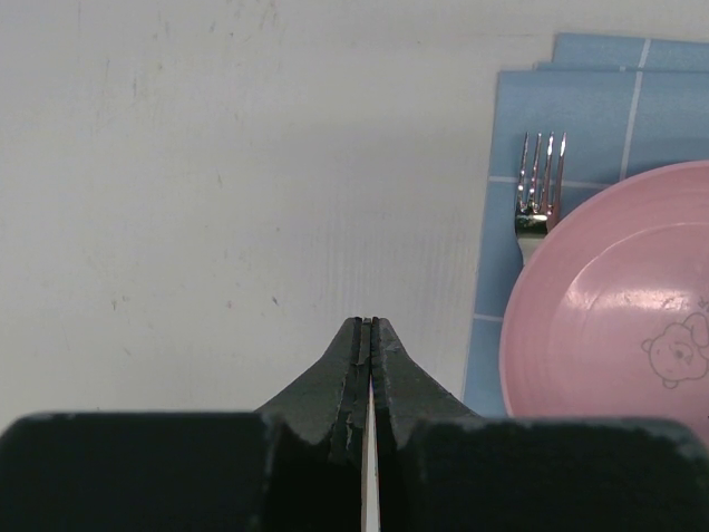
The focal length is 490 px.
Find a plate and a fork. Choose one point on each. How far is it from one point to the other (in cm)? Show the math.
Plate: at (673, 313), depth ≈ 25.7 cm
Fork: at (538, 191), depth ≈ 27.7 cm
Gap in the image plane ≈ 9.5 cm
Depth gap = 27.7 - 25.7 = 2.0 cm
Total distance = √(gap in the image plane² + depth gap²) = √(9.5² + 2.0²) = 9.7 cm
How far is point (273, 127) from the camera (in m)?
0.321
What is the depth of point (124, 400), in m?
0.365
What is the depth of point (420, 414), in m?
0.077
